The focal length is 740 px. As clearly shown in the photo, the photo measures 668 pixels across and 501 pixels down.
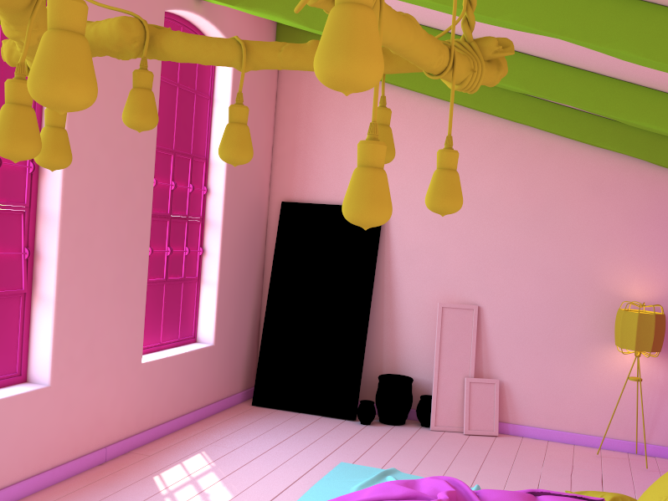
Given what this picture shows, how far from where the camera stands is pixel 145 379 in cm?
626

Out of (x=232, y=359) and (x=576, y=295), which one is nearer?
(x=576, y=295)

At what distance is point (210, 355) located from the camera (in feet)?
23.9

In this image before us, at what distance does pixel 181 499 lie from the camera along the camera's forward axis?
201 inches

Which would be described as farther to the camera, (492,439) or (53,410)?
(492,439)

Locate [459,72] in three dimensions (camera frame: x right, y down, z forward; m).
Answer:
(0.34, -0.49, 2.03)

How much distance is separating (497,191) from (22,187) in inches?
175

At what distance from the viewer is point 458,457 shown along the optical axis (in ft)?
21.3

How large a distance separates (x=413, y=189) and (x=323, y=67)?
6.78 meters

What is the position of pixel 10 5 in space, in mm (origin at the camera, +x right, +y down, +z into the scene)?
(-658, -499, 1553)

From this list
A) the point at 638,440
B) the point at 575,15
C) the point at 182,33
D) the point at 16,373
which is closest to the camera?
the point at 182,33

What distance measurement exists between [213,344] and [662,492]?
177 inches

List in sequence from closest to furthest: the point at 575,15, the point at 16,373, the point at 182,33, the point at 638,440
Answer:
the point at 182,33, the point at 575,15, the point at 16,373, the point at 638,440

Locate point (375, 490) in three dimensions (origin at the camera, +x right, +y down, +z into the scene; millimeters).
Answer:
(253, 1465, 4487)

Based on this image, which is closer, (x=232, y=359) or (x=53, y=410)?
(x=53, y=410)

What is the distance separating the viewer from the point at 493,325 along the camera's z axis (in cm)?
748

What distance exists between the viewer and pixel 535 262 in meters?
7.35

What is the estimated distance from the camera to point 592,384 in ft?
23.5

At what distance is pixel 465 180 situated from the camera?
24.9 feet

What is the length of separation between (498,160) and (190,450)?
405cm

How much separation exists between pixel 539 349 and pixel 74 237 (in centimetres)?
451

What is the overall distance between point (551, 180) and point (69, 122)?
4503 mm

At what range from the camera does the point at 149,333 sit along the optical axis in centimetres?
666
